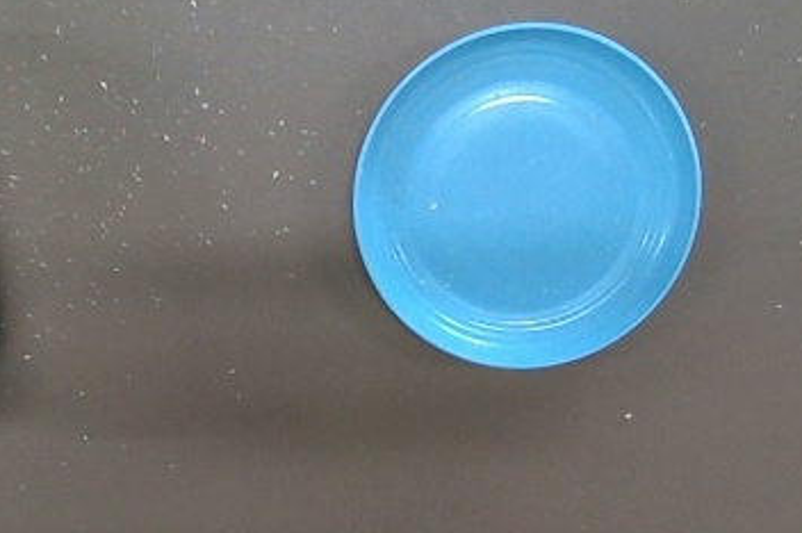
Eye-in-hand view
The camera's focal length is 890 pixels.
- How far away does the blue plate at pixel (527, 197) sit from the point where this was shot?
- 51.9 cm.
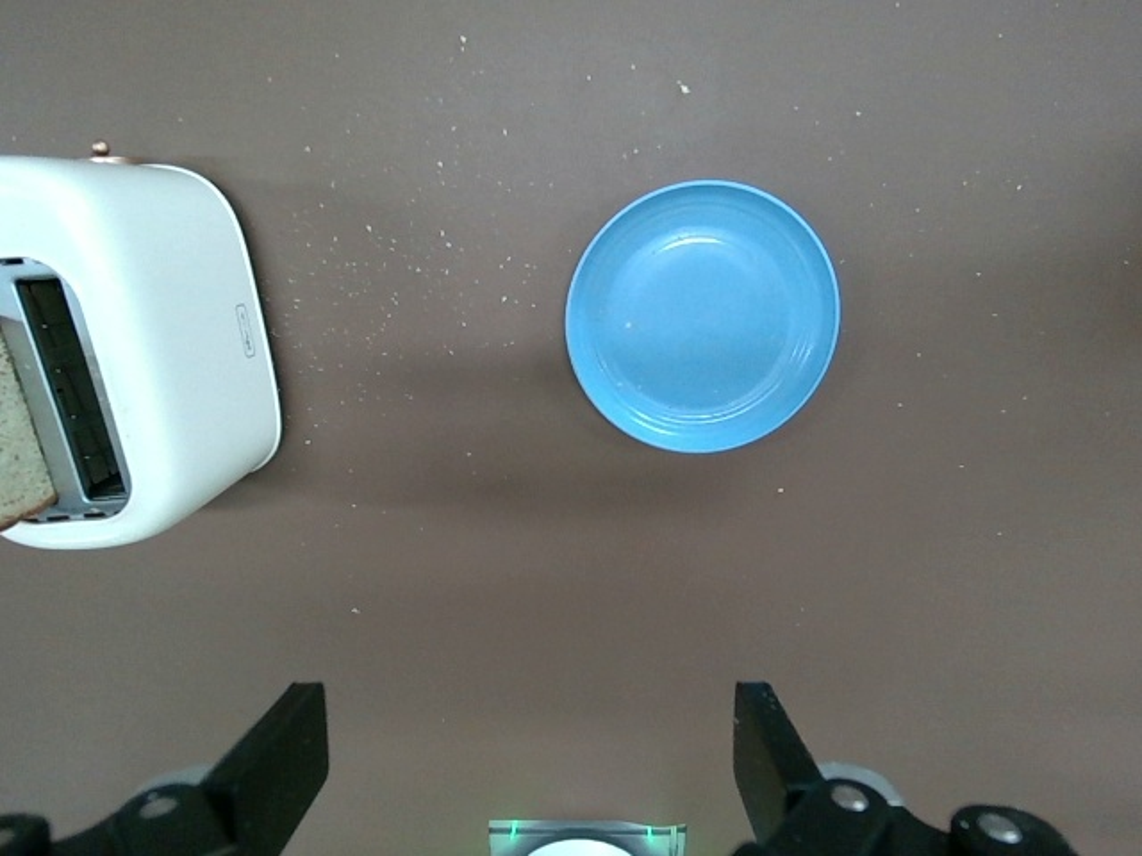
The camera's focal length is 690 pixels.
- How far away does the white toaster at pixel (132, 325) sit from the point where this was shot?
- 37.6 cm.
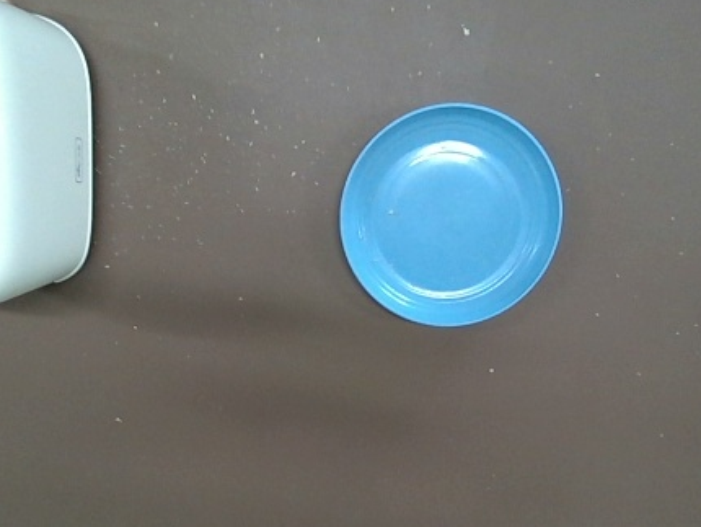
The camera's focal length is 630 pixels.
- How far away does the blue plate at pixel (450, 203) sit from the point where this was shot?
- 57.5 cm.
